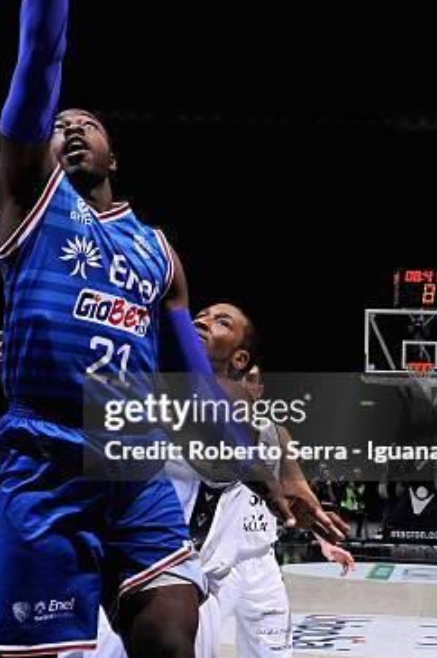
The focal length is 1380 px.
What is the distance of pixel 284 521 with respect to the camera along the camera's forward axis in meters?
3.66

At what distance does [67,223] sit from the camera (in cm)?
322

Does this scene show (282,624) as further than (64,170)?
Yes

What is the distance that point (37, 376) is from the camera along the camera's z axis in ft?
10.4

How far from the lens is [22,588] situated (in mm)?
3071

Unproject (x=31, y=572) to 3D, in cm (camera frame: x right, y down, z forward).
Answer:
(-41, 54, 307)

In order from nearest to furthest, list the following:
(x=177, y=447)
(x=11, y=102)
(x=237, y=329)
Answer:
(x=11, y=102)
(x=177, y=447)
(x=237, y=329)

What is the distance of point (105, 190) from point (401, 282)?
1812 cm

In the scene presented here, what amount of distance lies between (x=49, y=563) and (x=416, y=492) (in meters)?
17.2

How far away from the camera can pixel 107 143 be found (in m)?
3.57

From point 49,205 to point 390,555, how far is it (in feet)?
51.5

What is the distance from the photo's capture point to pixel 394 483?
21300 millimetres

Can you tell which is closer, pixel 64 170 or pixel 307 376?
pixel 64 170

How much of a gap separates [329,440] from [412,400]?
5.73m

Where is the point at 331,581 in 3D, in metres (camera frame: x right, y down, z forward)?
(1.16, 2.59, 14.45)

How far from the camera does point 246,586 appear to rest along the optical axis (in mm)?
6051

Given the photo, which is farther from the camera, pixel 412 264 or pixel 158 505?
pixel 412 264

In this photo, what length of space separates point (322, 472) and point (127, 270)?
19.1 m

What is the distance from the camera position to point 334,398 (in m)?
27.4

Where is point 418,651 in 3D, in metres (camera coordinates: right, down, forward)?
(1.35, 2.19, 9.57)

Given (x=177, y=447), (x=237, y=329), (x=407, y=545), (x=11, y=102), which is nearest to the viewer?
(x=11, y=102)

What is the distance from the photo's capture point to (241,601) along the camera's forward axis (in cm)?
602

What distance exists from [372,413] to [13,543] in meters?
22.9
